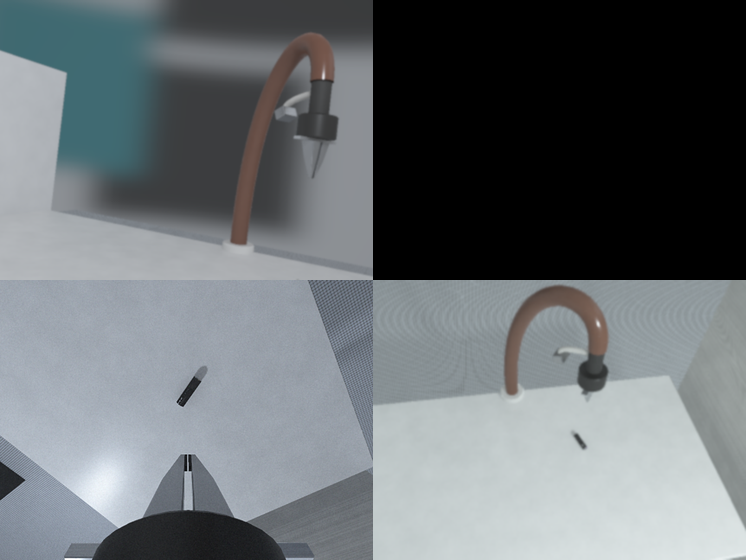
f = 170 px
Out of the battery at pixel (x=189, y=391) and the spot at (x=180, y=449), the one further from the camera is the spot at (x=180, y=449).
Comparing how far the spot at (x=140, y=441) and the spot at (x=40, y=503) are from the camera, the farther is the spot at (x=40, y=503).
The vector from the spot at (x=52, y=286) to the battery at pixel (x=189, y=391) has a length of 296 millimeters.
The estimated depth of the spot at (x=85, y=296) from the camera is 297 millimeters.
